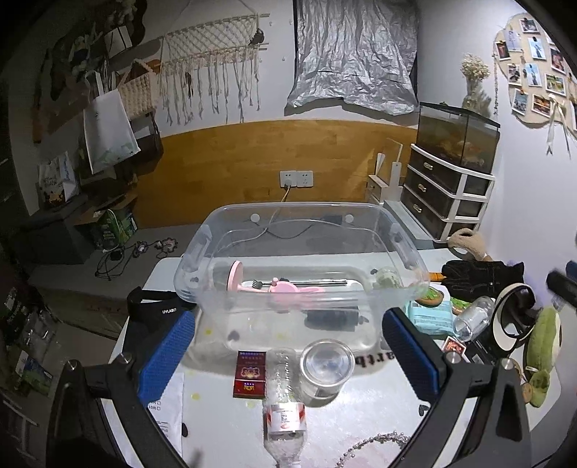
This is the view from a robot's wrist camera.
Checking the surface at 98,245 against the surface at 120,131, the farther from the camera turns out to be the surface at 98,245.
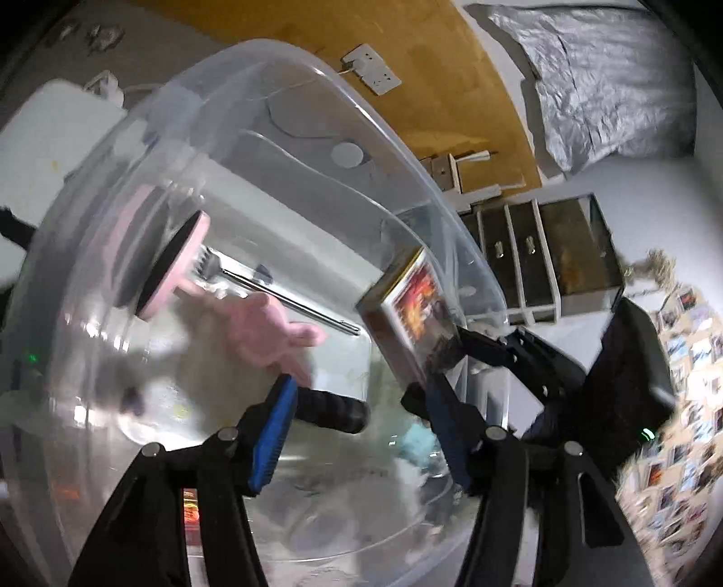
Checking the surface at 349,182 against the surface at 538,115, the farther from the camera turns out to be the surface at 538,115.
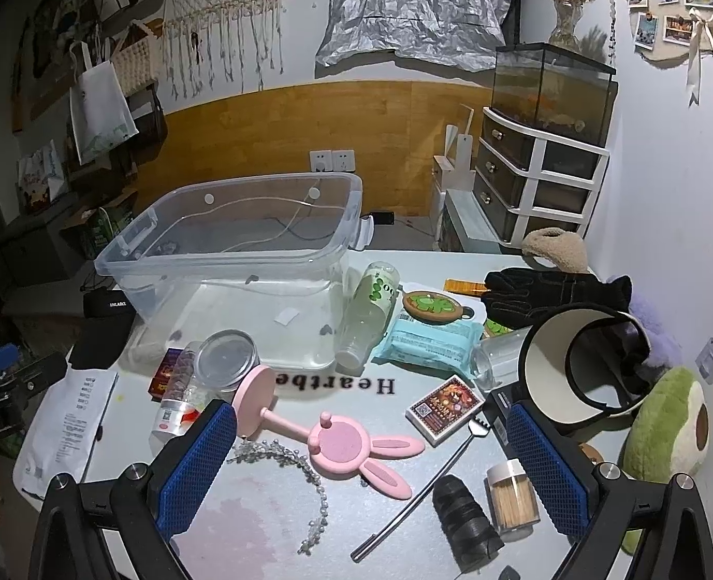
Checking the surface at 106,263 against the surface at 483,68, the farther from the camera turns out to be the surface at 483,68.
